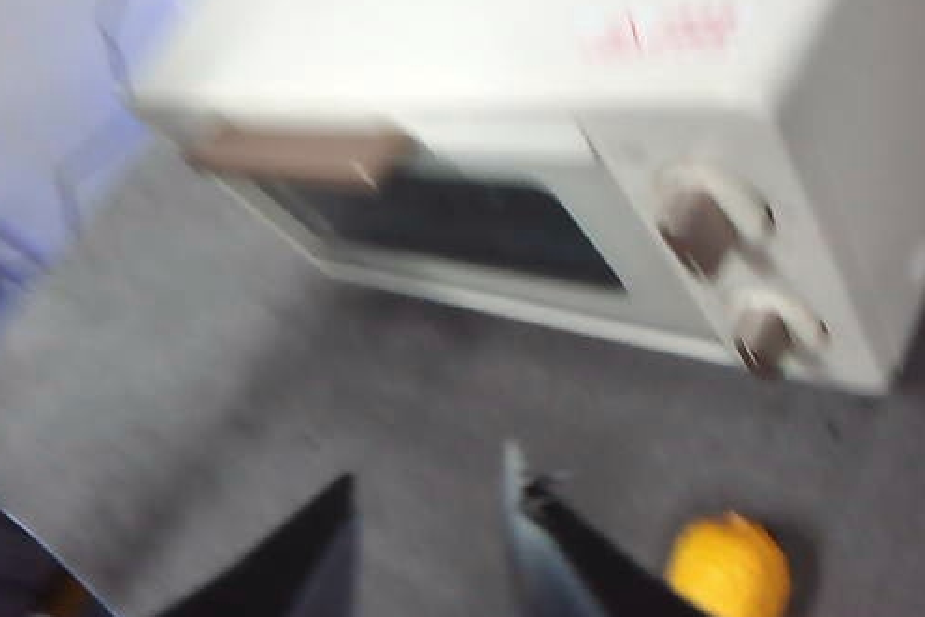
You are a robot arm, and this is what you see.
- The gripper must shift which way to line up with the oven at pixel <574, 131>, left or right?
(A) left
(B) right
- B
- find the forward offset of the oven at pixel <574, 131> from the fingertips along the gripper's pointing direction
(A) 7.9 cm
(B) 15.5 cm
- B
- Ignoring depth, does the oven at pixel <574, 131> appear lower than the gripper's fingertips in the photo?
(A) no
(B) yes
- A
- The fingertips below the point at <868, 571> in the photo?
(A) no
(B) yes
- A
